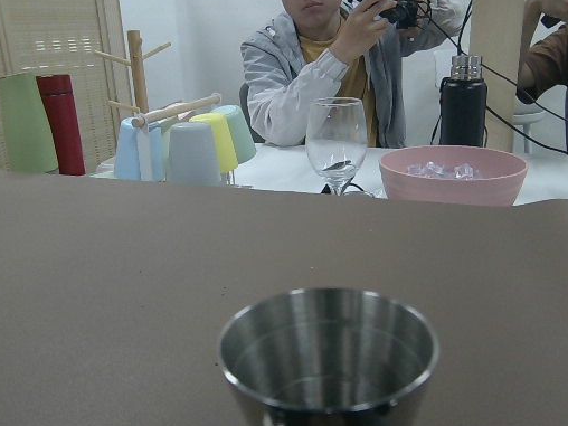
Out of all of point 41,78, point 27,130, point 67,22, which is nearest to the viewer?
point 27,130

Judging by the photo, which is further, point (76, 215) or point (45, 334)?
point (76, 215)

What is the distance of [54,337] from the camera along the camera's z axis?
1.079ft

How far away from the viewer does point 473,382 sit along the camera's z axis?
27.5 cm

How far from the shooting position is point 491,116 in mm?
1052

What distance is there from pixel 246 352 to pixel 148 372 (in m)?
0.189

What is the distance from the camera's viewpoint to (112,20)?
1.936 m

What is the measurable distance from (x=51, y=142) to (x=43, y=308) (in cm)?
52.8

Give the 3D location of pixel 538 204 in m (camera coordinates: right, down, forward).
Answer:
(0.250, -0.009, 0.515)

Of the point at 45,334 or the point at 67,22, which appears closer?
the point at 45,334

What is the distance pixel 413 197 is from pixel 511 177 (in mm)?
121

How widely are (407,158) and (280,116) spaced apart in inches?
21.16

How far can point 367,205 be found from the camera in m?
0.543

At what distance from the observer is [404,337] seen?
123 mm

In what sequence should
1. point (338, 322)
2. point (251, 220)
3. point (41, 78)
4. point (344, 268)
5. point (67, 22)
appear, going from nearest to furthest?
point (338, 322) → point (344, 268) → point (251, 220) → point (41, 78) → point (67, 22)

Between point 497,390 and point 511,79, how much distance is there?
0.906m

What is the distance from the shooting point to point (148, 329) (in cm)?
33.5

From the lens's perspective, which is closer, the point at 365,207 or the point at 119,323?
the point at 119,323

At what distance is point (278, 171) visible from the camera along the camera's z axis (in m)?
1.083

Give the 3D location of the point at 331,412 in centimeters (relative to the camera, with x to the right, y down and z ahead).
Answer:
(0.9, 3.6, 9.4)

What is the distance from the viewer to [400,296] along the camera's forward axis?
1.190ft

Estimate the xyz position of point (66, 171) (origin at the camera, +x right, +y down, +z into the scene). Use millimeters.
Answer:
(-369, -70, 876)

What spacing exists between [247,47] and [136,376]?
121.4 centimetres
